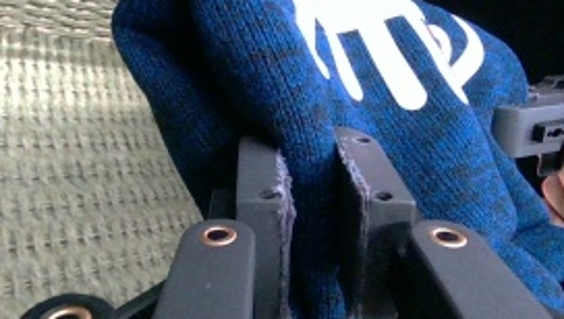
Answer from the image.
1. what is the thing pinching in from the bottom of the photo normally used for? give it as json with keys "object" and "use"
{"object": "gripper", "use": "grasping and holding things"}
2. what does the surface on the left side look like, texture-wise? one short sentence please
it has a woven, ribbed texture in a pale greenish-beige colour.
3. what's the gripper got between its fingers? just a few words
a fold of blue knit fabric
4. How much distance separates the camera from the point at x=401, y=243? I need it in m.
0.079 m
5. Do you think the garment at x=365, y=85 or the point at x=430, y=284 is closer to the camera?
the point at x=430, y=284
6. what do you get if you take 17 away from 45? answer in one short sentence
45 minus 17 is 28.
